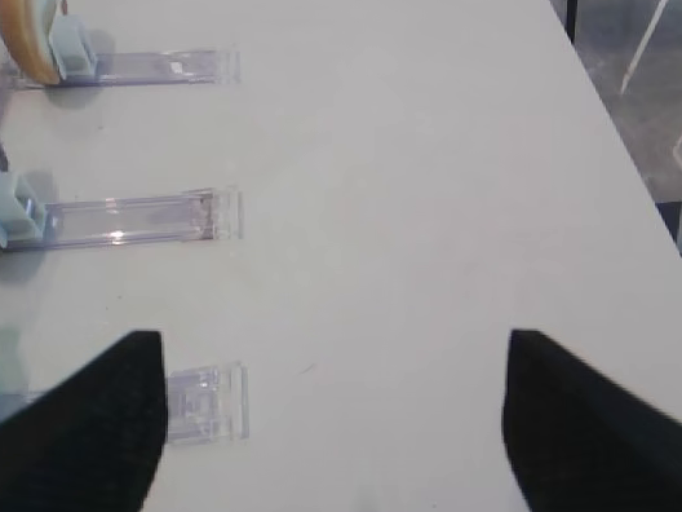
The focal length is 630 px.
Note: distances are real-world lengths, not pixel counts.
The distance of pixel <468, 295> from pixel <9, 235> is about 11 in.
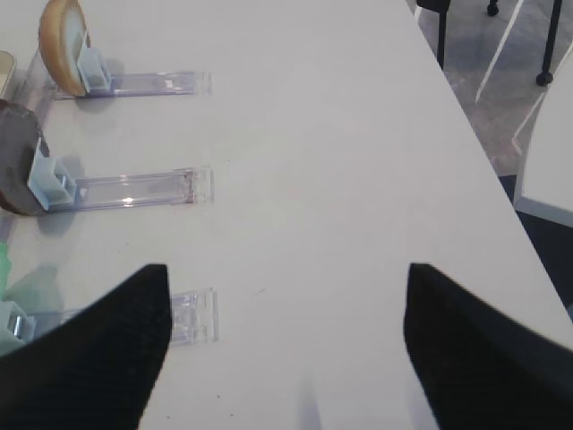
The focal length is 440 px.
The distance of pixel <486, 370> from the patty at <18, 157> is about 14 in.
